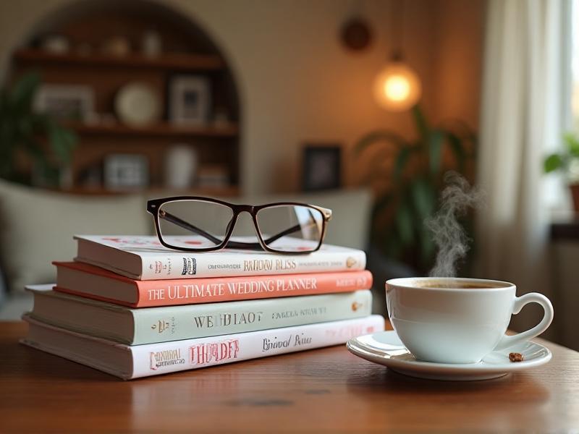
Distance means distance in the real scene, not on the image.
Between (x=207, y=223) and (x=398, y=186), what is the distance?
2.47 m

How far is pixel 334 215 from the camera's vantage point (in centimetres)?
267

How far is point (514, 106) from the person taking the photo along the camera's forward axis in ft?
9.39

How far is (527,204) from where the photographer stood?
2.70m

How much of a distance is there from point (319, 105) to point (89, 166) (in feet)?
4.61

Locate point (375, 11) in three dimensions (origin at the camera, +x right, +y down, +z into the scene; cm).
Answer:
(51, -122, 407)

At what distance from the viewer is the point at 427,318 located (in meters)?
0.72

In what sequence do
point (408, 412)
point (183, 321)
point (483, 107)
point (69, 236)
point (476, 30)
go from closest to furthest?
1. point (408, 412)
2. point (183, 321)
3. point (69, 236)
4. point (483, 107)
5. point (476, 30)

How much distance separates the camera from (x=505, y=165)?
2869mm

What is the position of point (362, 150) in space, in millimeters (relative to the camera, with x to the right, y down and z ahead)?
(433, -394, 4039)

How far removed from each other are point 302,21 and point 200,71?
0.70 m

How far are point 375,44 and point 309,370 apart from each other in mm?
3531

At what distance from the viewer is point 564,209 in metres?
2.88

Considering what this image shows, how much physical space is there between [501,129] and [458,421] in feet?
8.12

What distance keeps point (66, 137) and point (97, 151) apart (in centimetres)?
108

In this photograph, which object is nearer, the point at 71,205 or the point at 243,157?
the point at 71,205

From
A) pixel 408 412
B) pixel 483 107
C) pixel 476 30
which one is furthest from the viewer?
pixel 476 30

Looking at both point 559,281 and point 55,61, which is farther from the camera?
point 55,61

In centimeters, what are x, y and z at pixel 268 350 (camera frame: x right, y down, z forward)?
(-3, 17, 85)

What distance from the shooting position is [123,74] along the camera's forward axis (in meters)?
4.12

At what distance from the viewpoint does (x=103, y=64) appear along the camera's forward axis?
4031mm

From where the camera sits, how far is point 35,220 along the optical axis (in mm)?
2391

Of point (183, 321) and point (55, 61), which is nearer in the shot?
point (183, 321)
